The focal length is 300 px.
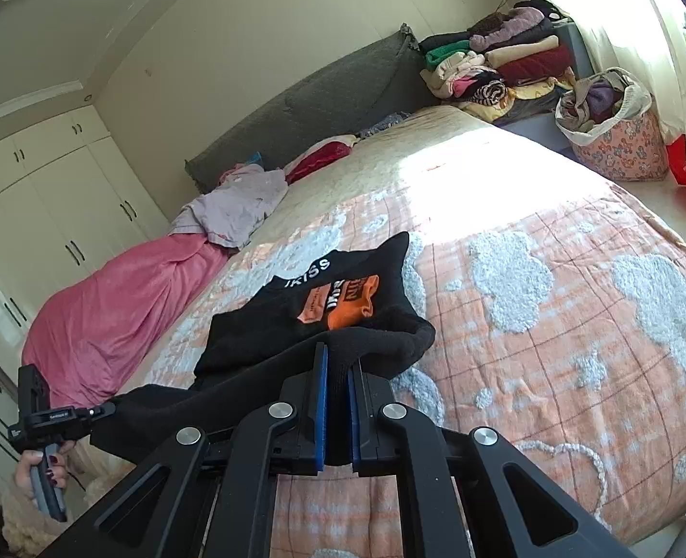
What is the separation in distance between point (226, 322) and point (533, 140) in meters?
1.63

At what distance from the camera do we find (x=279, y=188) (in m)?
1.63

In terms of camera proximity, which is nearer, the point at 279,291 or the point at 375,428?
the point at 375,428

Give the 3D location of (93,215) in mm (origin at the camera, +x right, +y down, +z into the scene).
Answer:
(-2258, -577, 1931)

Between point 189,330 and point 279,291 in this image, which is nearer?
point 279,291

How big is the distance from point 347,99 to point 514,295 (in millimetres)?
2028

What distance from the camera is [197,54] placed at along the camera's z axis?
1.81m

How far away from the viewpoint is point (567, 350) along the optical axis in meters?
0.19

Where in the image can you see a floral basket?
(613, 131)

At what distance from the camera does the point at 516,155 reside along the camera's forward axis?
1.669 ft

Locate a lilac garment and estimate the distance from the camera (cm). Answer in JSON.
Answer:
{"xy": [237, 203], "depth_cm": 126.1}

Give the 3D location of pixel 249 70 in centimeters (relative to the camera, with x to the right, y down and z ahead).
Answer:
(-75.5, -171.3, 190.7)

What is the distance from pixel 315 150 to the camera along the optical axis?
1.69m

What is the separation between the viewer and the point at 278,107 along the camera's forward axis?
1951 mm

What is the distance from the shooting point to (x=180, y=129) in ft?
7.23

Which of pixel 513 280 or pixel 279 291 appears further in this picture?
pixel 279 291

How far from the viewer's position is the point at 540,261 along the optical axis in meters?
0.27

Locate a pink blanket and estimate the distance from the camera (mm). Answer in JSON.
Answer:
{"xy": [121, 310], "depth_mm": 697}

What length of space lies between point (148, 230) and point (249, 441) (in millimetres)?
3198

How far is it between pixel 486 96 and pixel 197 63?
233.5 cm
